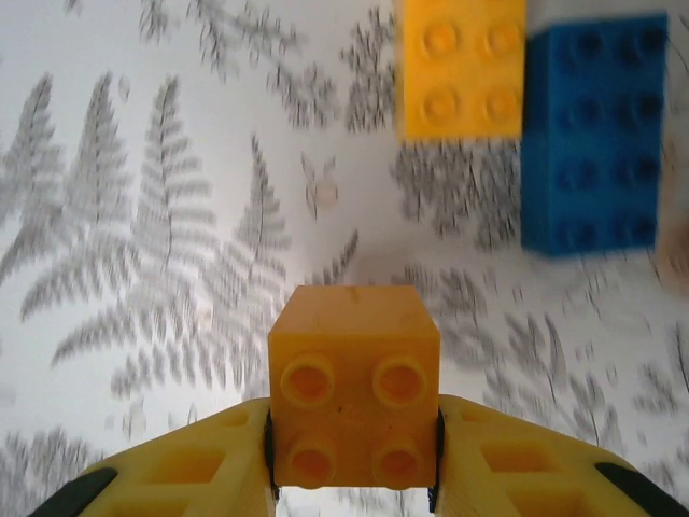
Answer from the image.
Input: A pointer held at the blue brick seen at column 594, row 91 should indicate the square orange-yellow lego brick seen at column 355, row 350. Which way in the image does it aim horizontally, left or right?
Output: left
Input: Should a person facing the camera turn left to look at the blue brick seen at column 594, row 91?
Output: yes
